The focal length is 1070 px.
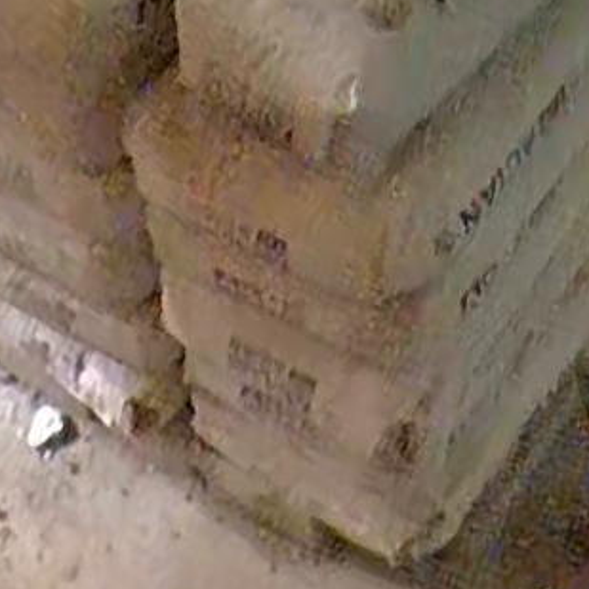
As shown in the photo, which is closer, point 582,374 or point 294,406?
point 294,406

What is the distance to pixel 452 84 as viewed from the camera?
1.248 metres

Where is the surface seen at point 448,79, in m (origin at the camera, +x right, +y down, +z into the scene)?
(0.180, -0.250, 1.235)

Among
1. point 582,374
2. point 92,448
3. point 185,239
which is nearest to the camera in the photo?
point 185,239

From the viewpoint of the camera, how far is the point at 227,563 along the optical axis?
150.1cm

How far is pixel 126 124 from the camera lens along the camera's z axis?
1.196 metres

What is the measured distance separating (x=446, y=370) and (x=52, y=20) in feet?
2.107

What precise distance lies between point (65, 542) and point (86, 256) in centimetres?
47.0

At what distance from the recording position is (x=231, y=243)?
119.5 centimetres

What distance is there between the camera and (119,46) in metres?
1.159

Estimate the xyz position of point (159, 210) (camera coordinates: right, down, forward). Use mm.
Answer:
(-152, -95, 1226)

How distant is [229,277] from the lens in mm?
1236

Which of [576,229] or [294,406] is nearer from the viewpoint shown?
[294,406]

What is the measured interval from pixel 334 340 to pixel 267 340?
7.9 centimetres

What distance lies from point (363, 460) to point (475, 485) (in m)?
0.232

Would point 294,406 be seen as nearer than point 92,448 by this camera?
Yes

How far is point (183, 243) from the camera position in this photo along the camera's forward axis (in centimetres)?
123.9

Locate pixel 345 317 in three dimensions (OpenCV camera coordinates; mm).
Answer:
(61, 27, 1253)

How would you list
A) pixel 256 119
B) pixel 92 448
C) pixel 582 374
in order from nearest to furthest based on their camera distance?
1. pixel 256 119
2. pixel 582 374
3. pixel 92 448

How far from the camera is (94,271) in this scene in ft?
4.600

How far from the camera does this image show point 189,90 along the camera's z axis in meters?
1.140

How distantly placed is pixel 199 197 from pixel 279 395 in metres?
0.288

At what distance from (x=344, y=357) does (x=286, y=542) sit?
1.191ft
